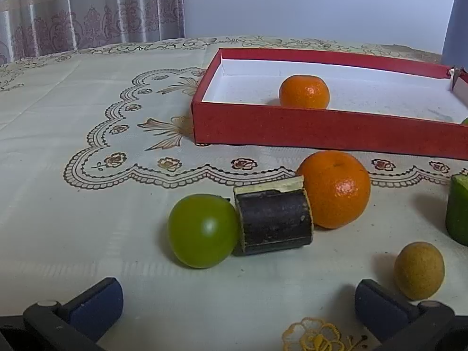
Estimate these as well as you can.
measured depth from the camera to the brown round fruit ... 13.7 cm
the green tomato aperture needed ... 3.2 cm
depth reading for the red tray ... 24.7 cm
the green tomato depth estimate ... 15.0 cm
